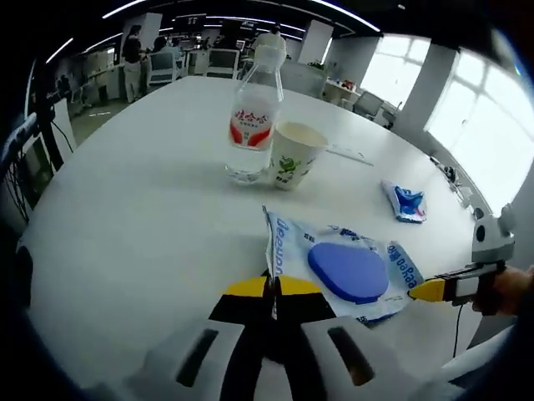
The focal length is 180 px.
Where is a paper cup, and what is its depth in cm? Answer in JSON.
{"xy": [297, 144], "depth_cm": 19.5}
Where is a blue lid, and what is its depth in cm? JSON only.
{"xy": [353, 273], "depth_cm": 15.0}
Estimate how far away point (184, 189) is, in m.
0.210
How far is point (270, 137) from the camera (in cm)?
19.5
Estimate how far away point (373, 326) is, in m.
0.137
